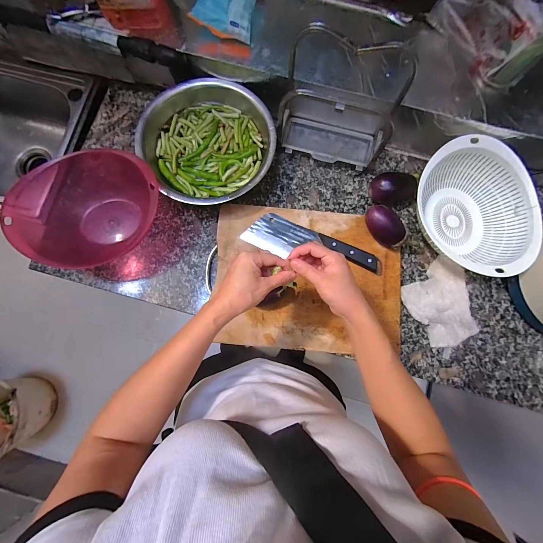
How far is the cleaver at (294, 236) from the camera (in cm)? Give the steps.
Edges: (253, 223), (380, 275)
Actual size: about 28.8 cm
Size in the image = sqrt((380 - 253)^2 + (275 - 223)^2) = 137 px
Focal length: about 270 px
Depth = focal length * actual size / size in the image = 270 * 28.8 / 137 = 56.8 cm
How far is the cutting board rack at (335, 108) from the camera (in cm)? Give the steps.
Edges: (392, 41), (360, 171)
Actual size: about 26.4 cm
Size in the image = sqrt((392 - 360)^2 + (171 - 41)^2) = 134 px
Depth = focal length * actual size / size in the image = 270 * 26.4 / 134 = 53.2 cm
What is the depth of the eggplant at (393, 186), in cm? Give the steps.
Edges: (369, 189), (417, 189)
Actual size: about 10.6 cm
Size in the image = 417 - 369 = 48 px
Depth = focal length * actual size / size in the image = 270 * 10.6 / 48 = 59.6 cm
